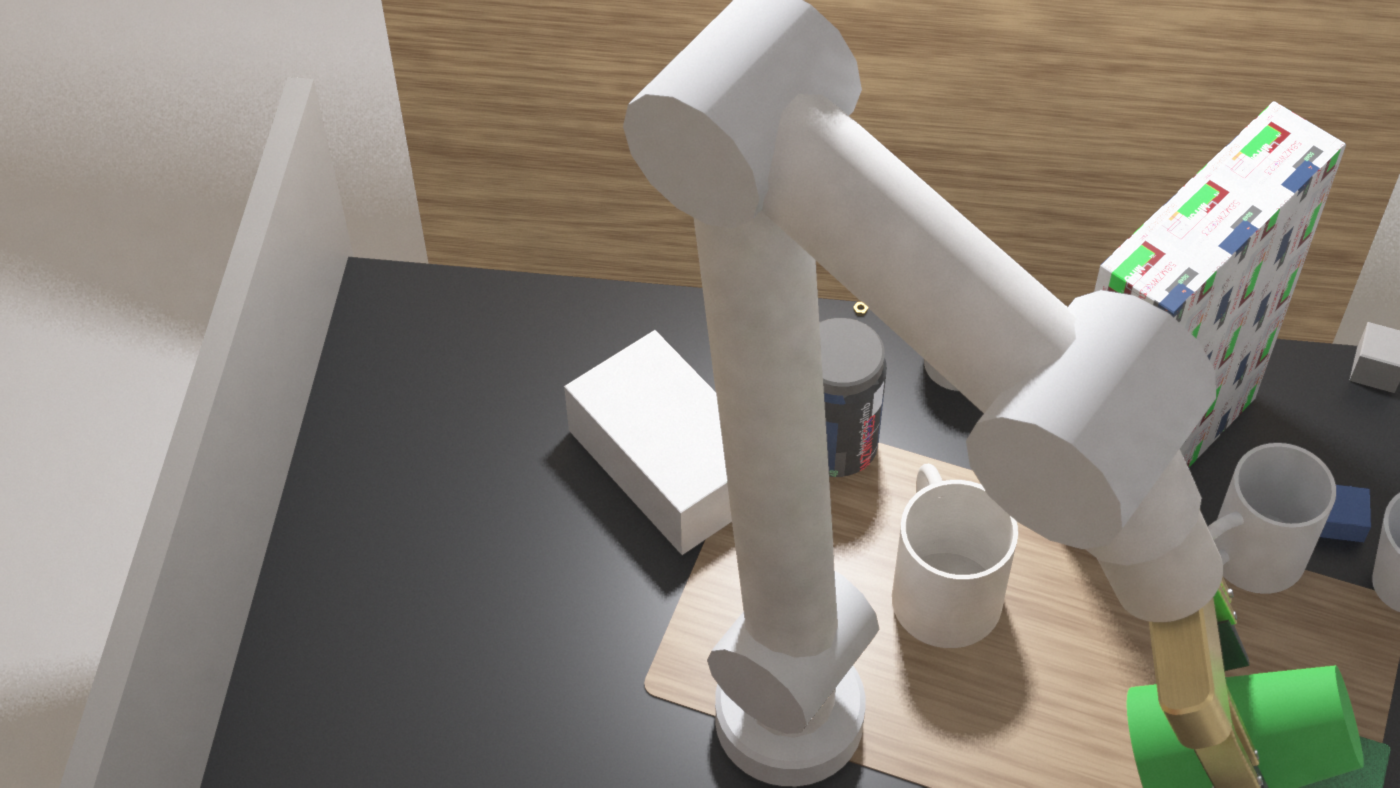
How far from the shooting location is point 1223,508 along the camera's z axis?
4.929 ft

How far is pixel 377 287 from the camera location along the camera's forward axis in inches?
66.74

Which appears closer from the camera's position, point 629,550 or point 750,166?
point 750,166

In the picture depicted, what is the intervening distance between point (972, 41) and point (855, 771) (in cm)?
66.7

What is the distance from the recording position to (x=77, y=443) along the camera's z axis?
234.6cm

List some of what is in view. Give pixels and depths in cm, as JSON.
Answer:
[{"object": "box", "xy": [656, 437], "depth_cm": 153.3}]

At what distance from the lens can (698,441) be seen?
1531mm

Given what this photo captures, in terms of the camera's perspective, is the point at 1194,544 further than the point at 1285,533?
No

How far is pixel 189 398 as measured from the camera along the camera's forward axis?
54.85 inches

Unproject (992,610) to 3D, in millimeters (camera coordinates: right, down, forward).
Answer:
(206, 152, 1474)

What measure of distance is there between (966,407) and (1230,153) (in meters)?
0.33

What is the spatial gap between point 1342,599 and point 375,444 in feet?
2.39

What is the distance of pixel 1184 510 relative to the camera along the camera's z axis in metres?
0.95

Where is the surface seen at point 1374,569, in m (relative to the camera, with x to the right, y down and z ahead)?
(0.488, 0.127, 1.516)

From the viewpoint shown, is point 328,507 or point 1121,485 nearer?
point 1121,485

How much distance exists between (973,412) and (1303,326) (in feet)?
1.87

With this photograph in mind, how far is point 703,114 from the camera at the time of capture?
3.107 ft

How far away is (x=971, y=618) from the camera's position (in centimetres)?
146.5
